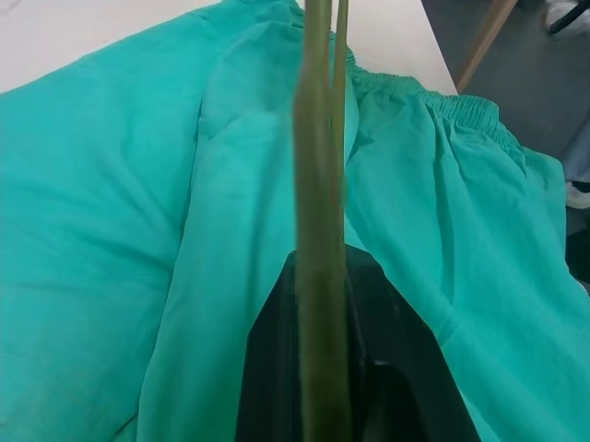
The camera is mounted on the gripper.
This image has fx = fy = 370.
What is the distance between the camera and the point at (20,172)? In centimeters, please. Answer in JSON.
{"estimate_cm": 16.9}
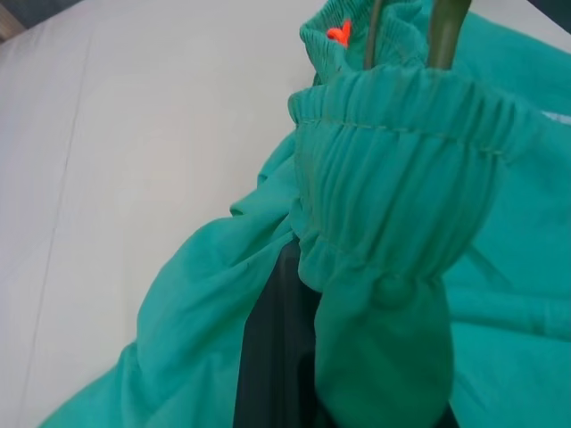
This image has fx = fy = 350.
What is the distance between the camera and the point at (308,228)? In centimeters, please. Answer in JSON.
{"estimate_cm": 7.2}
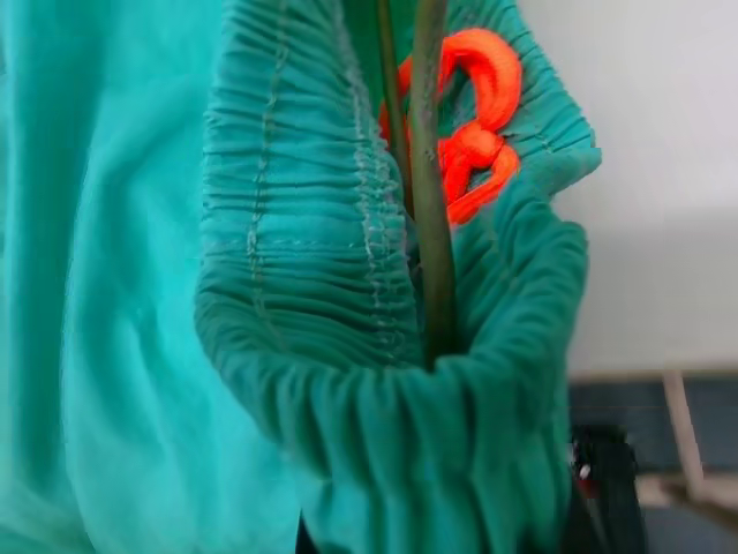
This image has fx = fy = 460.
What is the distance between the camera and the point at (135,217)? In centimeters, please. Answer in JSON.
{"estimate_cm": 14.2}
